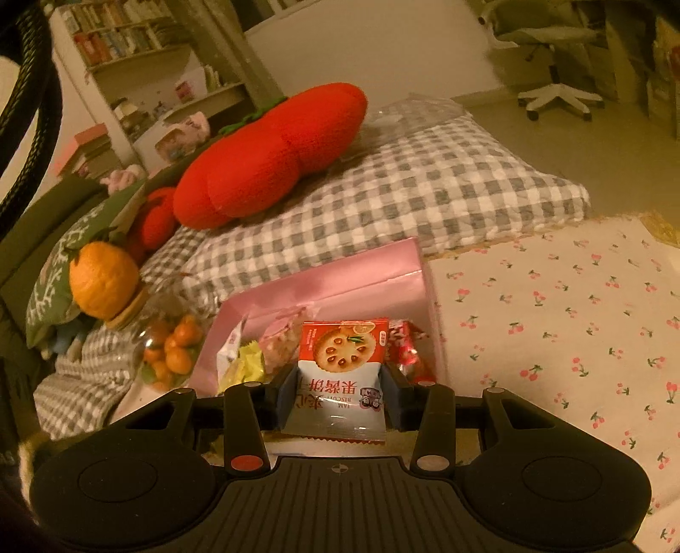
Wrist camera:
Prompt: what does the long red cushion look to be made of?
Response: It looks like a soft, textured knit or plush fabric.

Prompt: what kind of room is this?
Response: It looks like a lived-in room in a home, with a sofa and bookshelves.

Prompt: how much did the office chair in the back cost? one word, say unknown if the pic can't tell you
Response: Unknown

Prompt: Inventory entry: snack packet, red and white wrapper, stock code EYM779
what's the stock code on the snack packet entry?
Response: The stock code is EYM779.

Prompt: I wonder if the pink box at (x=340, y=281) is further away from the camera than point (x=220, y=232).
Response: No

